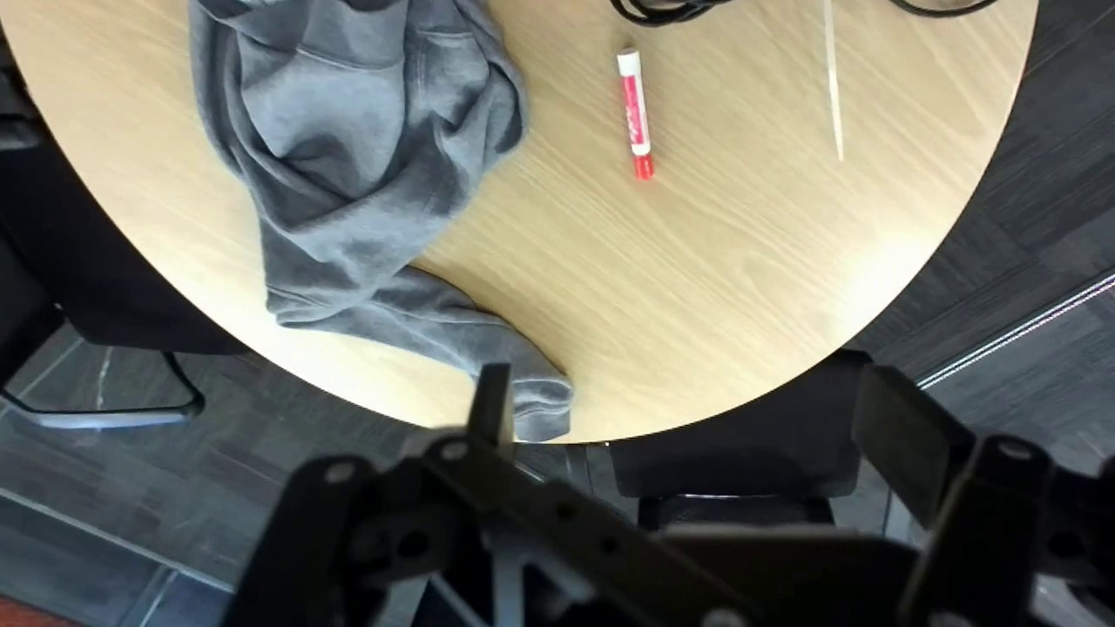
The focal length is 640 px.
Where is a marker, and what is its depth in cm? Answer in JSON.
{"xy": [629, 55], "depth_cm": 53.4}
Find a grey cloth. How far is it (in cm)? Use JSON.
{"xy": [361, 98], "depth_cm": 52.1}
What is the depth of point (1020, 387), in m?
1.567
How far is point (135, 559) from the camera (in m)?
2.625
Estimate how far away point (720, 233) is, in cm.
64.7
